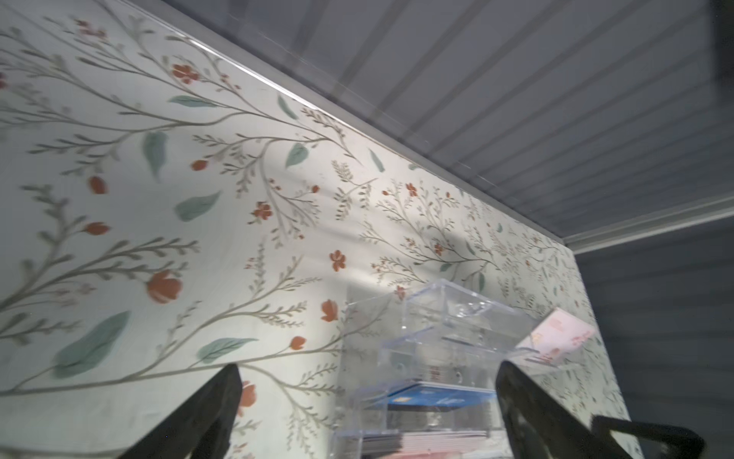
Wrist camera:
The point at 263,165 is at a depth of 8 inches.
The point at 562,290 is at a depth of 21 inches.
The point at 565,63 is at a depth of 11 inches.
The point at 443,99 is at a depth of 12 inches.
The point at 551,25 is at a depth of 10 inches.
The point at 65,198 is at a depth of 5 inches.
